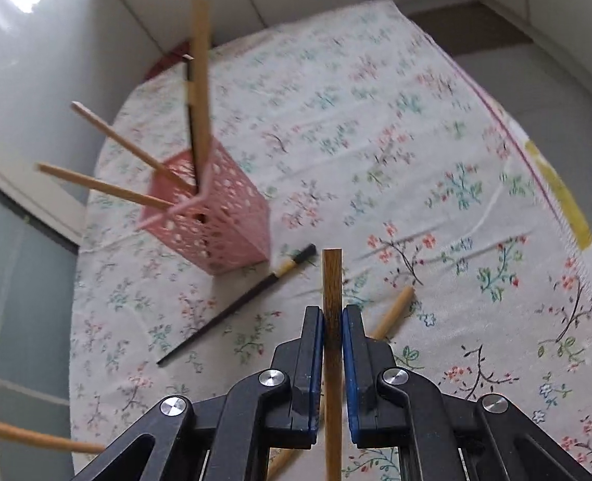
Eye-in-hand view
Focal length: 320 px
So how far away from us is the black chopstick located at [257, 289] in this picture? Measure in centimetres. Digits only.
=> 27.3
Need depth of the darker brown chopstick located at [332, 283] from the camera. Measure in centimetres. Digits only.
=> 11.3
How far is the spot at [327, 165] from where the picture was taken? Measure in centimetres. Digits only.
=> 31.1
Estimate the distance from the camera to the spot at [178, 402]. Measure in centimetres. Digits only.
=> 6.9
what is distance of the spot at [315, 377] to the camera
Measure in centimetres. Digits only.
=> 8.2
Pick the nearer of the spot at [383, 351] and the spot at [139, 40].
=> spot at [383, 351]
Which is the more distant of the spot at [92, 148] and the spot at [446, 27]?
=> spot at [446, 27]
